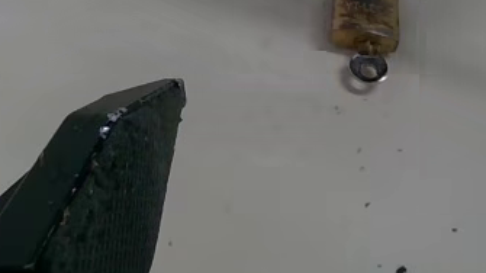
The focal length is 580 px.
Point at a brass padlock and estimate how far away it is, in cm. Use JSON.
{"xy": [366, 15], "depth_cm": 18.8}
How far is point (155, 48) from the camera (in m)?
0.170
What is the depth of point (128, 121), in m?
0.077
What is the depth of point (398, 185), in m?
0.157
